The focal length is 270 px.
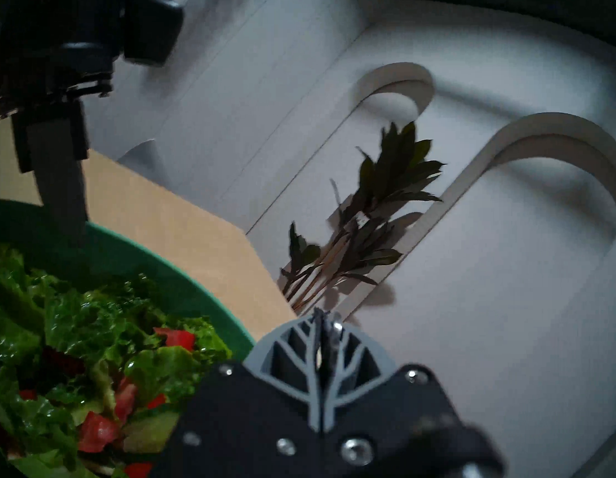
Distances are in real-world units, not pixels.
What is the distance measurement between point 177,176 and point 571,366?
2820mm

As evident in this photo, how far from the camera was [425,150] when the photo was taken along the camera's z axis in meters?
1.199

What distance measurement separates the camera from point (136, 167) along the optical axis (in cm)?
201.2

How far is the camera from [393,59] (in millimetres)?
1998

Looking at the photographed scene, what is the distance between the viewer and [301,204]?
224.8 centimetres

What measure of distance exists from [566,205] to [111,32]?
1.758 m

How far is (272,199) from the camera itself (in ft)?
8.025

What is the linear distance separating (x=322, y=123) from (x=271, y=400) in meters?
2.417

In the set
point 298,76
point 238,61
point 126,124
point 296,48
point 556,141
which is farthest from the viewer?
point 298,76

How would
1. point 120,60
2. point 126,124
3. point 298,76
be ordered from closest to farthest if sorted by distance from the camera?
point 120,60
point 126,124
point 298,76

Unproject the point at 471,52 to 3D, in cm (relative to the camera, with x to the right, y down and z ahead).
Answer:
(111.5, -129.1, 159.9)

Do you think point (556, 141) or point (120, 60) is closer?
point (556, 141)

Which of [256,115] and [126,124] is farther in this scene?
[256,115]

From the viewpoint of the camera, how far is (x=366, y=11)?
222.3cm

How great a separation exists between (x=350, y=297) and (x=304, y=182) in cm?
118.5

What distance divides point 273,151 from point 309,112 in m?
0.473

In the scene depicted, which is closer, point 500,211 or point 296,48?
point 500,211

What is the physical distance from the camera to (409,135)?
1.215 m

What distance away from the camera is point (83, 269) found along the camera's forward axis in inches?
6.45

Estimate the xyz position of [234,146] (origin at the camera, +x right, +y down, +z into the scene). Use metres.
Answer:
(-0.670, -0.830, 2.412)

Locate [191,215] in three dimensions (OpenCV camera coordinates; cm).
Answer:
(-23.2, -4.7, 53.4)

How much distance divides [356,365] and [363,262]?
4.502ft

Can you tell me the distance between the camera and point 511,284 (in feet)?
3.903
